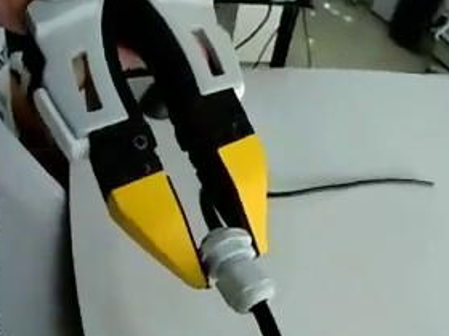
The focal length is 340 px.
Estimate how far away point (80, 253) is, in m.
0.278
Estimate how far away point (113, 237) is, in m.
0.299
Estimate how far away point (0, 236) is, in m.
0.213
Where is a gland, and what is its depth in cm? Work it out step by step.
Location: (230, 260)
Edge pixels: (215, 229), (252, 307)
Size in the image = √((252 - 215)² + (307 - 229)²) = 86 px
Real size ≈ 3.1 cm
Distance from the camera = focal length × real size / size in the image = 340 × 3.1 / 86 = 12.3 cm
